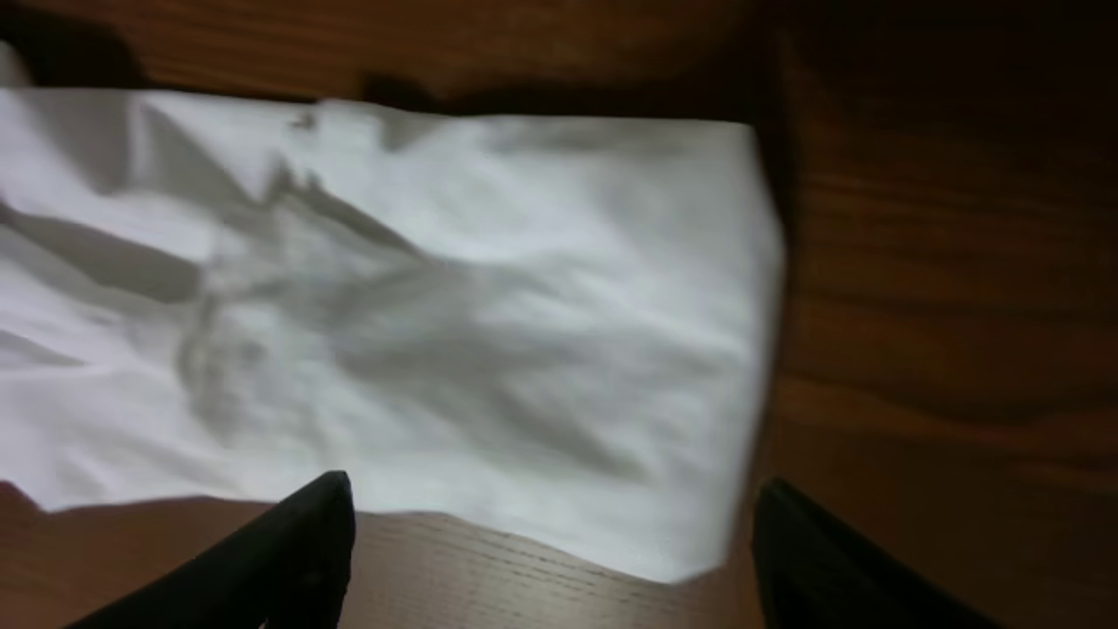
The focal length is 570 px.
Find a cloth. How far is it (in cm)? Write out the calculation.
Position in the image: (437, 304)
Endpoints: (372, 511), (394, 111)
Size in pixels = √((394 - 372)² + (511 - 111)²) = 401 px
Physical size ≈ 15.4 cm
Depth = focal length · physical size / size in pixels = 570 · 15.4 / 401 = 21.9 cm
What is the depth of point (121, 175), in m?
0.216
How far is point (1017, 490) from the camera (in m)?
0.196
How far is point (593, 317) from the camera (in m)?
0.195
